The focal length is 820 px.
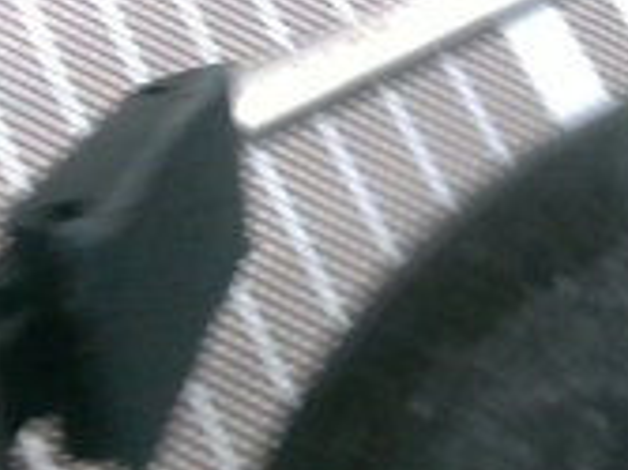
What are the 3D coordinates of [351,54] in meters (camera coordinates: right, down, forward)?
(0.007, -0.033, 0.151)

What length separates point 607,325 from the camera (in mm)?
120

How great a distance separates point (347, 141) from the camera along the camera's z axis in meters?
0.147

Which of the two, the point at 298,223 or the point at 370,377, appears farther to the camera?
the point at 298,223

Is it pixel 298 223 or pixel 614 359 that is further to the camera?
pixel 298 223

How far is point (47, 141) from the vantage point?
0.153 m

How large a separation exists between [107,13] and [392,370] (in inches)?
3.42

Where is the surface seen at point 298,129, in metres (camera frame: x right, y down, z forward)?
(-0.002, -0.019, 0.149)

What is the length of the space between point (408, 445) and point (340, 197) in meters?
0.047

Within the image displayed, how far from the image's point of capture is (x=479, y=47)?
0.487 ft

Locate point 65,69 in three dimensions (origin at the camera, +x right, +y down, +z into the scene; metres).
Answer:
(-0.043, -0.030, 0.156)

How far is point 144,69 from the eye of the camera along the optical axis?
15.4cm

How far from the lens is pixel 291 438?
0.114 m

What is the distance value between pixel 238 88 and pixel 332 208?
0.028m

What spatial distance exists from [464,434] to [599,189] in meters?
0.041

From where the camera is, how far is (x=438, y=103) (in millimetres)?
147

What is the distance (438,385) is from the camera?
11.7cm

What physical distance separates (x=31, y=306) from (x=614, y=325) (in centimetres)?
8.1

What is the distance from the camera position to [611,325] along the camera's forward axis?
12.0 centimetres

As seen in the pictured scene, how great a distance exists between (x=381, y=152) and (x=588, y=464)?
0.208 ft
